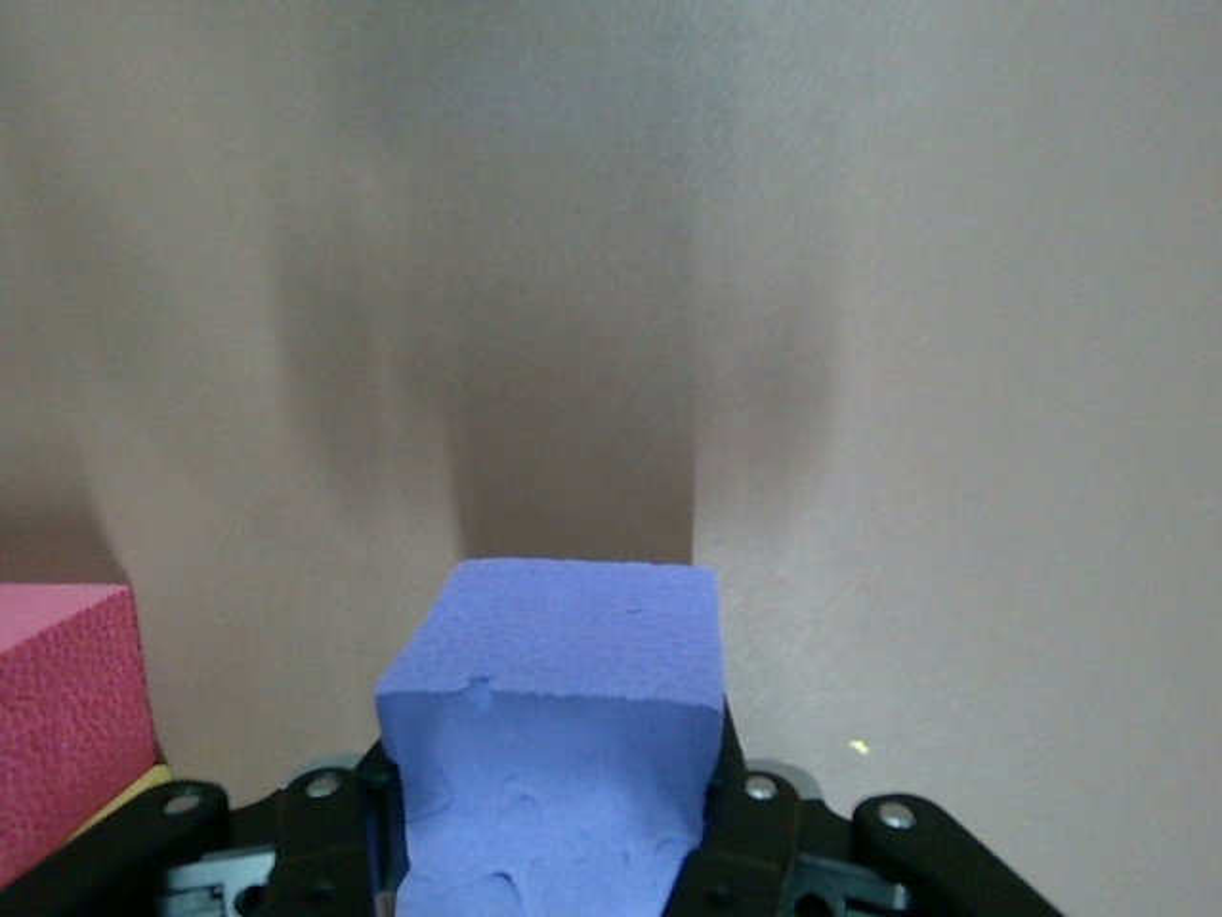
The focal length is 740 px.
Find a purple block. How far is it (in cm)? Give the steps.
Position in the image: (548, 707)
Endpoints: (384, 738), (718, 738)
Size in pixels = 718 − 384 = 334 px
Actual size ≈ 5.4 cm
Depth = focal length × actual size ÷ size in pixels = 740 × 5.4 ÷ 334 = 12.0 cm
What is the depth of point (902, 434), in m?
0.19
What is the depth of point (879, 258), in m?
0.18
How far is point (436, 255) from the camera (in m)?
0.19
